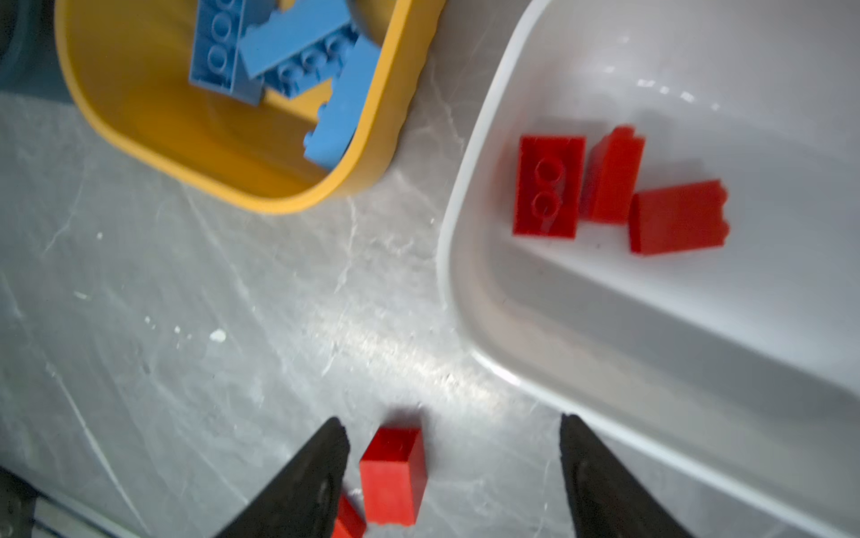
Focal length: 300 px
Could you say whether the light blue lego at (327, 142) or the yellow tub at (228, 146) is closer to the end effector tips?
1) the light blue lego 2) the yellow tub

1)

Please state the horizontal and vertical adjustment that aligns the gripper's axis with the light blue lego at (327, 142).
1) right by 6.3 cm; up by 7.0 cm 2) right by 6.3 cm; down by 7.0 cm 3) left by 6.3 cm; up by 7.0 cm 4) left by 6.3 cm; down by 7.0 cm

3)

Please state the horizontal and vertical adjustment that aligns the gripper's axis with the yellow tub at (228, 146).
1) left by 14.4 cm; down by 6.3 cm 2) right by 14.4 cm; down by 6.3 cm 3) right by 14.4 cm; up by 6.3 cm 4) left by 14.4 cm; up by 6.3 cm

4)

